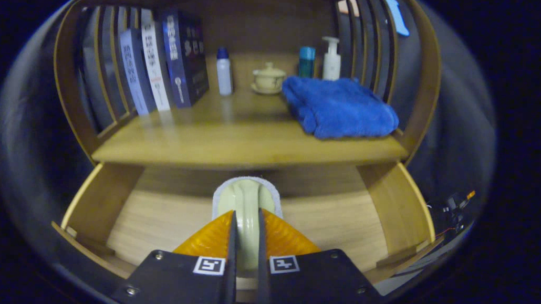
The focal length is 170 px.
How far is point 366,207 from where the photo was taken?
0.28 m

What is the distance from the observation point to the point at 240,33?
35.1 centimetres

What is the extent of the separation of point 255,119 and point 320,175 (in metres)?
0.18

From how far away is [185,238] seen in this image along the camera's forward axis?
218 millimetres

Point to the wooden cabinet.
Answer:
(66, 88)

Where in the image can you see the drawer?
(356,226)

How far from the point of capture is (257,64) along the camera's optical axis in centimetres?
42.0

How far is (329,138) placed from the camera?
24.2 centimetres

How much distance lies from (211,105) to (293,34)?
32.4cm

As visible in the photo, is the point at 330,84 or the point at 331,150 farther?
the point at 330,84

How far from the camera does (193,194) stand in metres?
0.29

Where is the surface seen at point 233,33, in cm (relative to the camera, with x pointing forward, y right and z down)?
(34.9, -8.5, -36.5)

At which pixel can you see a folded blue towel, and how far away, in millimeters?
(340, 107), 224 millimeters

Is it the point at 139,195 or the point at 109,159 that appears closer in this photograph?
the point at 109,159

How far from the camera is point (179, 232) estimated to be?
0.23 meters

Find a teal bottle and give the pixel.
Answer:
[307,61]

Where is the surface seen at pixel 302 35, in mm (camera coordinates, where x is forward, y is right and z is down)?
(367, 103, -368)

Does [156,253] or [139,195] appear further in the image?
[139,195]

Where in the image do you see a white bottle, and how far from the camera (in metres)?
(224, 71), 0.342 metres

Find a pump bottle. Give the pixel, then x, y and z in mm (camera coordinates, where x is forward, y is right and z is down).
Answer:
[331,60], at (345, 158, -253)

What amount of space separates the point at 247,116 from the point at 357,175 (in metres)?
0.27

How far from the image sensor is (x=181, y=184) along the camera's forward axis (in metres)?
0.31

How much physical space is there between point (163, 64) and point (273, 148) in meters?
0.31
